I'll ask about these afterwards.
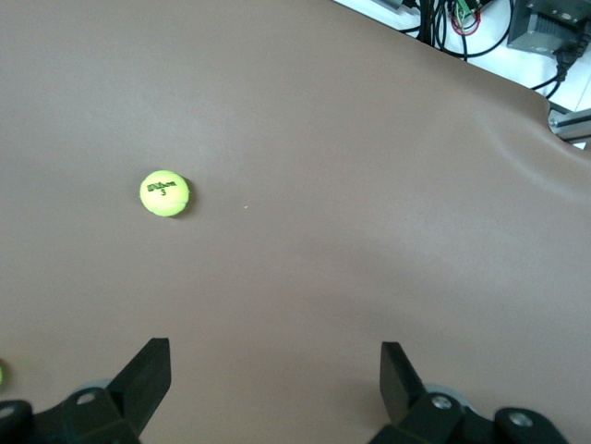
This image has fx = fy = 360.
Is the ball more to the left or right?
left
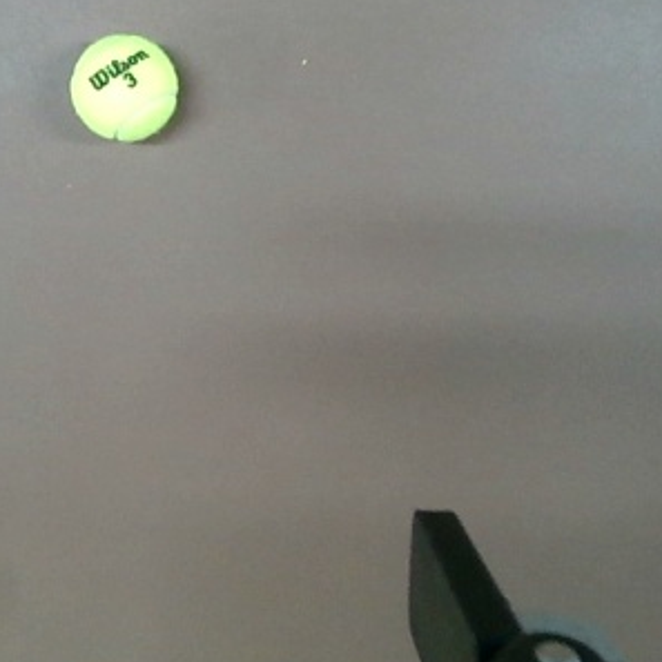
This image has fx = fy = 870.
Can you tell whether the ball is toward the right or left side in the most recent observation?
left
